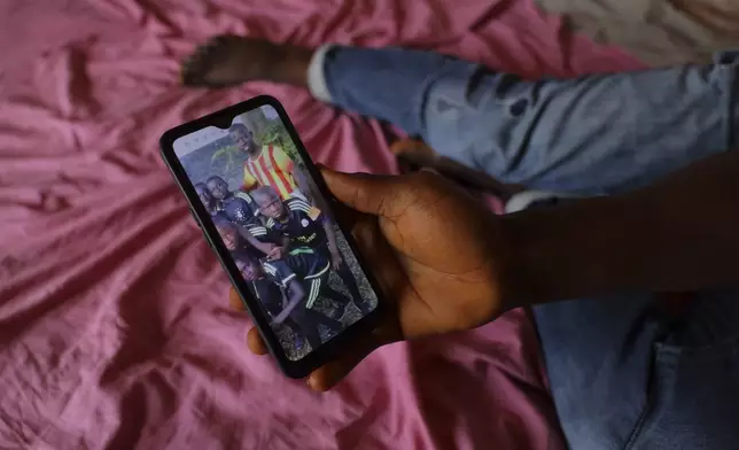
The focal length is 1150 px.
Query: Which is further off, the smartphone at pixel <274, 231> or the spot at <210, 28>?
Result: spot at <210, 28>
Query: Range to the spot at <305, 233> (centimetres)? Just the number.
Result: 65.6
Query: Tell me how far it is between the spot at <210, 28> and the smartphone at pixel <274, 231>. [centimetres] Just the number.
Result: 34.8
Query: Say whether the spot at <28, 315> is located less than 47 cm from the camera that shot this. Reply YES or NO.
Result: NO
